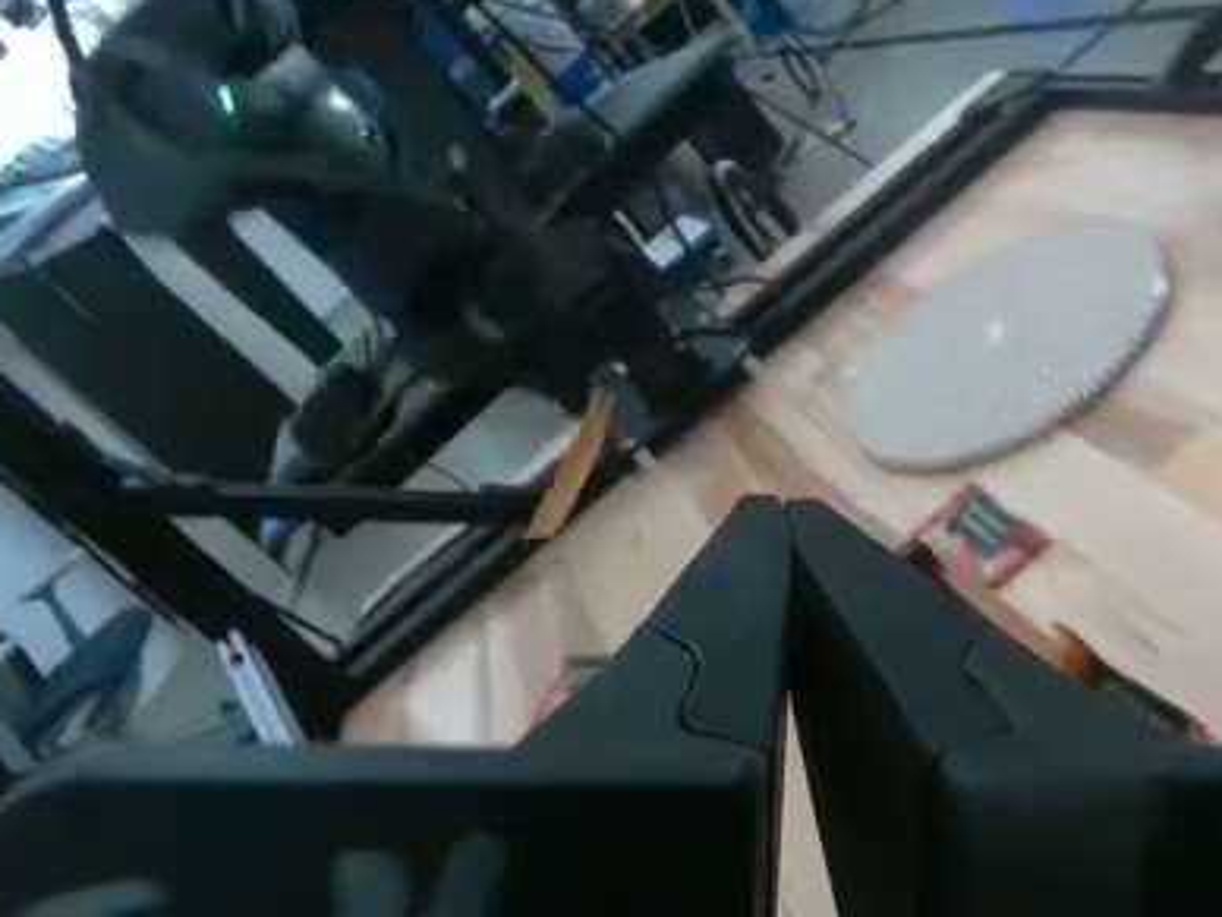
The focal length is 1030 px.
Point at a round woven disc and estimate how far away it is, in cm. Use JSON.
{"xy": [1018, 338], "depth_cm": 55.8}
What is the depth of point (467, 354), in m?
0.464
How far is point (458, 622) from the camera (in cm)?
77.3
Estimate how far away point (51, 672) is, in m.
3.275
